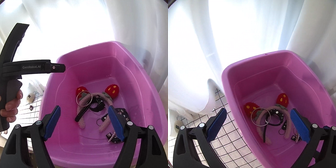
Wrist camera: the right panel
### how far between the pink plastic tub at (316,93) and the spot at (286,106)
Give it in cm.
13.8 centimetres

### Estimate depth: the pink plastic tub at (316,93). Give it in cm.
19.6 centimetres

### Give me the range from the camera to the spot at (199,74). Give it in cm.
21.3 centimetres

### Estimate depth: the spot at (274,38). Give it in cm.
19.4 centimetres

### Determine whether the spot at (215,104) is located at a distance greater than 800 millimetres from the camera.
No

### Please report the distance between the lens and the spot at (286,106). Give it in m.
0.297 metres

